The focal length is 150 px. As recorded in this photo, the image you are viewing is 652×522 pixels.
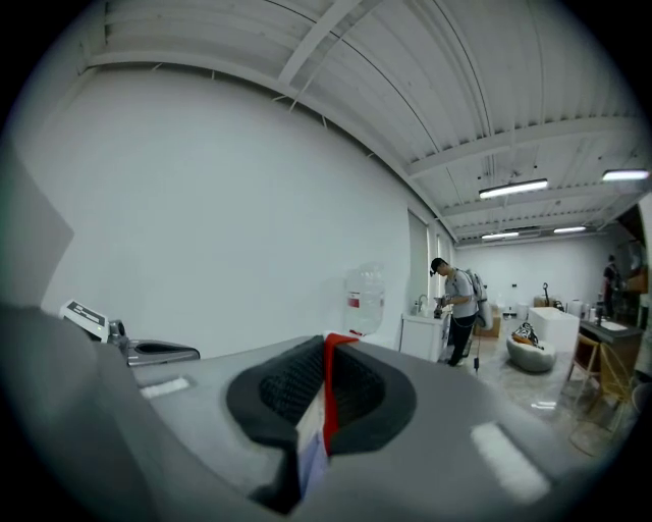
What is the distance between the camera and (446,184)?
2154 mm

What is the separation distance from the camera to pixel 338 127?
1356 millimetres

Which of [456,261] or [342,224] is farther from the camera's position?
[456,261]

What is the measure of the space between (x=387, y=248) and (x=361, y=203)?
23.96 inches

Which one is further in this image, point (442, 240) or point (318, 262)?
point (442, 240)

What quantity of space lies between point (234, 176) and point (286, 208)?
38.1 cm

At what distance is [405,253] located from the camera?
200.9cm

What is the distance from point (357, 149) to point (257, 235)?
59.10 inches

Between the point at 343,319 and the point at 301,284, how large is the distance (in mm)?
498

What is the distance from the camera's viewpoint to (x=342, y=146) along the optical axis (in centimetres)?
136.4

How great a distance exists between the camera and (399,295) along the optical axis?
183.5 cm

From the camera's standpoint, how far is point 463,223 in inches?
140.14

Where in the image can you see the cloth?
[312,458]

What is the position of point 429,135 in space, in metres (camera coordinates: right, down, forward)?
(1.183, -1.493, 1.297)

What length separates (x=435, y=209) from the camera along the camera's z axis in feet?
9.152

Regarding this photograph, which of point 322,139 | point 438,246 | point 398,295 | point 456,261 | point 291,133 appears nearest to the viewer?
point 291,133

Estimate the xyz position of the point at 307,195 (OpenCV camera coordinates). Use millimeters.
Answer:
(-157, -496, 1075)

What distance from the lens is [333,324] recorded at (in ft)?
3.803
